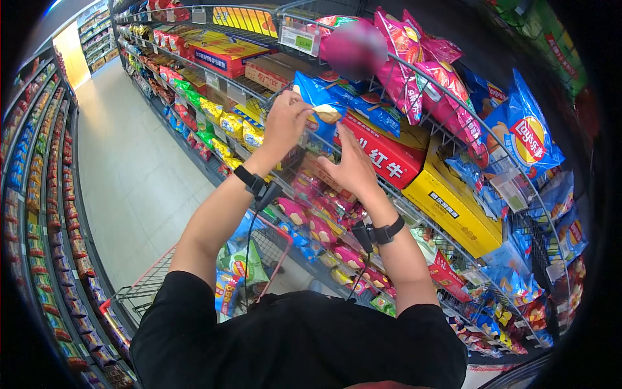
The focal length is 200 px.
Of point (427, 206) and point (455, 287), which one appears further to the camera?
point (455, 287)

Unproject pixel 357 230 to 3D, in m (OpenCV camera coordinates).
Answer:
(0.115, 0.102, 0.395)

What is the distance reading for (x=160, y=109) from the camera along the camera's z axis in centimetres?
165.6

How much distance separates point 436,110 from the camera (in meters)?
0.311

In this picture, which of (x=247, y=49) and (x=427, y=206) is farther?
(x=247, y=49)

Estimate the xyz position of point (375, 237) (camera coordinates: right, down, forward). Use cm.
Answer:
(15.0, 11.4, 37.6)

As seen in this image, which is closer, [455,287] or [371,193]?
[371,193]

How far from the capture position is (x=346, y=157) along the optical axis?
0.385 metres

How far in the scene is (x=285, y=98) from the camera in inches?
14.39

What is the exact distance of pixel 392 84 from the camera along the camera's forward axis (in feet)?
1.005

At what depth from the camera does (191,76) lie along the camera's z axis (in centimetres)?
103.0

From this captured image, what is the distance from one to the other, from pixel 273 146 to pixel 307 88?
6.21 inches

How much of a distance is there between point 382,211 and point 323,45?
357 millimetres

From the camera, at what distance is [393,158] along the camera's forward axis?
0.500 metres

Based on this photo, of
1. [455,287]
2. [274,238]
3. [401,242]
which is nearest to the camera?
[401,242]

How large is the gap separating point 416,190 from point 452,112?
0.269m

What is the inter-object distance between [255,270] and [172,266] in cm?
46.6

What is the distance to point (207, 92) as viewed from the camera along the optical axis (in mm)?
1035

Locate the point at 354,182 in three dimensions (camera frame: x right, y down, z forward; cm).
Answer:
(10.0, 0.2, 37.3)

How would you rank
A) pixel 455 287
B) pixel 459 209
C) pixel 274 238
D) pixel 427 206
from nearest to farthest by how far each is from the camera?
pixel 459 209 < pixel 427 206 < pixel 455 287 < pixel 274 238

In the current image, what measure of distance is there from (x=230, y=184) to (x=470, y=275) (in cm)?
64.8

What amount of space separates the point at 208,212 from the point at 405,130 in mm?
608

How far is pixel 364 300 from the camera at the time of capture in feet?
3.569
